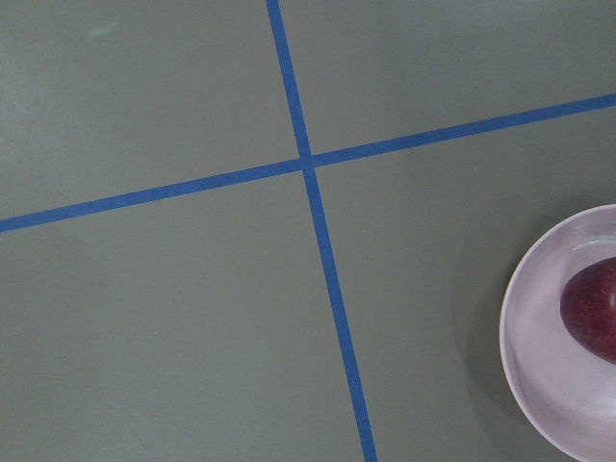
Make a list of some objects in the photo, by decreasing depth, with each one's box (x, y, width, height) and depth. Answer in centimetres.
1. pink bowl: [500, 205, 116, 257]; 34.7 cm
2. dark red fruit: [560, 257, 56, 107]; 30.6 cm

